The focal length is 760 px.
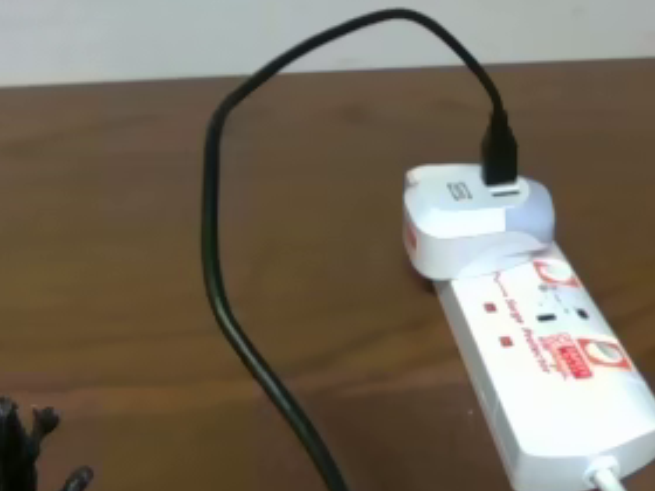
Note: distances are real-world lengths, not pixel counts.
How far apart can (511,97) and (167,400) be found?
0.374 metres

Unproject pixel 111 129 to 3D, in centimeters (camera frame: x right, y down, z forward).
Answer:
(-15.0, -8.2, 54.3)

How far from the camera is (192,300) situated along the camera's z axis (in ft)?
1.276

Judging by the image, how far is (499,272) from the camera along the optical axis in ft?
1.179

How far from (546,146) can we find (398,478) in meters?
0.299

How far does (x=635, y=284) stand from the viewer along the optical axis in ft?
1.292

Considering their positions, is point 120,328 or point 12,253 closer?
point 120,328

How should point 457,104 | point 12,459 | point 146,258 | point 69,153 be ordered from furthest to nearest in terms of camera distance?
point 457,104 → point 69,153 → point 146,258 → point 12,459

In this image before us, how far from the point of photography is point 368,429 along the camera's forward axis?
0.319 meters

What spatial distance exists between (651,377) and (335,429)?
145 mm

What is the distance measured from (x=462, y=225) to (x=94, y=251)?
204mm

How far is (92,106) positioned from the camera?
57.6 cm

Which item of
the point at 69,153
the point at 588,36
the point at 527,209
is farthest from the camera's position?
the point at 588,36

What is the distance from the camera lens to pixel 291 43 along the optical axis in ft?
1.992

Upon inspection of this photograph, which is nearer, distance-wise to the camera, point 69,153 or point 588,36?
point 69,153

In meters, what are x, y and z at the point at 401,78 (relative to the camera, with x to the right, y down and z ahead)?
(0.061, -0.137, 0.612)

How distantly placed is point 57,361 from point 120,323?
1.30 inches

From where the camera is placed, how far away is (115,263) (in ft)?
1.366

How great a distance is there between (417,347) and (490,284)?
1.77 inches

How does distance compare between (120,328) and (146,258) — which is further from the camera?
(146,258)

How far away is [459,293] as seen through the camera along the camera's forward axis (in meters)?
0.350

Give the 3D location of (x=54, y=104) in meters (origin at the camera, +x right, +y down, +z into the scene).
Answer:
(-0.200, -0.106, 0.576)

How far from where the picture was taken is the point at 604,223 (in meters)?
0.440
